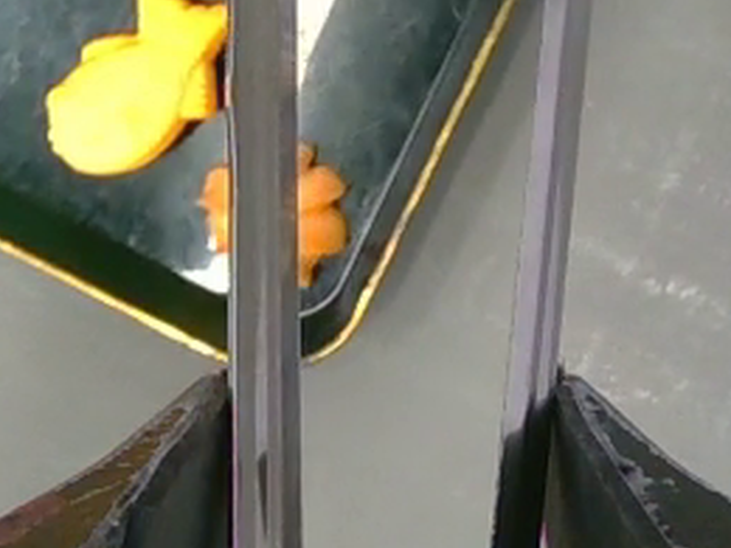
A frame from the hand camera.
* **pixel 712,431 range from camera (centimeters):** 32.1
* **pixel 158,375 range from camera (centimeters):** 35.1
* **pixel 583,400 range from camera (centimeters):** 13.2
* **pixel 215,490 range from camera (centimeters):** 12.9
